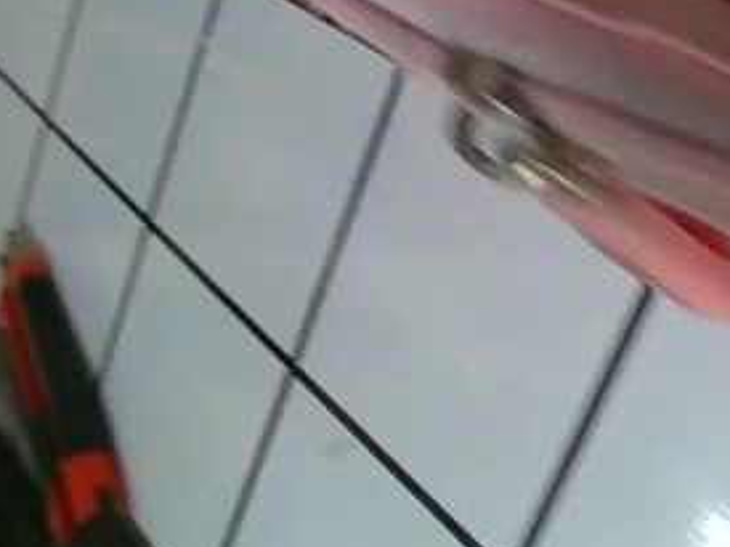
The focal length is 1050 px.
If I'm looking through this camera, how far away is the spot at [27, 234]? Measure in centimetres. Answer in JSON.
Answer:
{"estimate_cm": 46.8}
Distance of the spot at [219, 59] relative to the spot at [258, 88]? Measure in centimetres. Answer in JSON.
Answer:
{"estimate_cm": 2.7}
between the spot at [187, 256] and the spot at [455, 436] which is further from camera
Answer in JSON.
Answer:
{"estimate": "spot at [187, 256]"}
What is the depth separation between the spot at [420, 365] and the spot at [208, 1], the farther of the two? Measure in centimetres. Answer in JSON.
Answer:
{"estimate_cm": 8.1}
How far apart are the spot at [455, 436] and the spot at [27, 234] in real space, point to point? Measure in centimetres. Answer in JSON.
Answer:
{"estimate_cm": 26.6}
From where this photo was taken, how far away is the spot at [219, 59]? Measure in centimetres. Answer in JSON.
Answer:
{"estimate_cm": 36.0}
Please report the distance between the lens and the spot at [258, 88]. Measure in centimetres. Answer in JSON.
Answer:
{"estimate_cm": 34.3}
